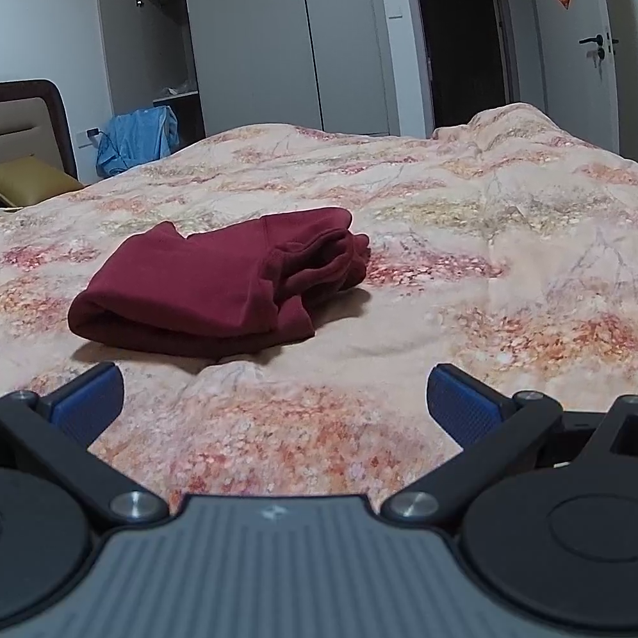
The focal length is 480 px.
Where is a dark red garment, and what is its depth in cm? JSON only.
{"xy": [239, 289], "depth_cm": 38.8}
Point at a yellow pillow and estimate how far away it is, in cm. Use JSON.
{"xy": [22, 182], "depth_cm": 174.8}
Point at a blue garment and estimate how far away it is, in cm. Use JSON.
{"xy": [143, 136], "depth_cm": 278.4}
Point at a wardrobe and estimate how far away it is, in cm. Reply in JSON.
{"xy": [250, 0], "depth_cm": 282.1}
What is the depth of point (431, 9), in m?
3.754
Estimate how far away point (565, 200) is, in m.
0.577
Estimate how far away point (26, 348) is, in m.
0.392
